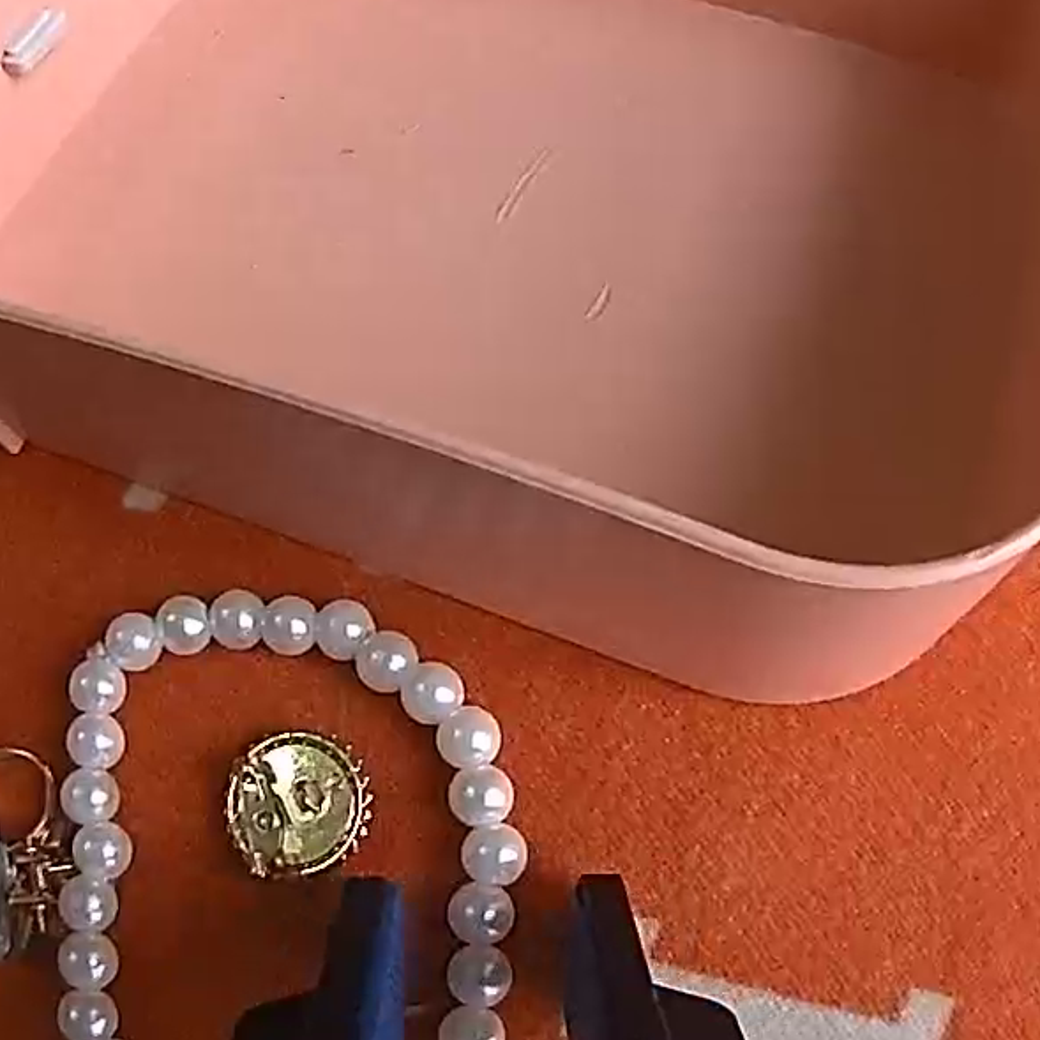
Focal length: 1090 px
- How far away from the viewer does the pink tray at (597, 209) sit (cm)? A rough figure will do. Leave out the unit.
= 16
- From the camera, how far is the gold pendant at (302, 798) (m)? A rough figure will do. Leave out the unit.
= 0.14
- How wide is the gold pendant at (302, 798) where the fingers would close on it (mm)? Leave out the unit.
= 19
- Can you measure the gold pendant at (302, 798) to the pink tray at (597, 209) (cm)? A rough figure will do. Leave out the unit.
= 10
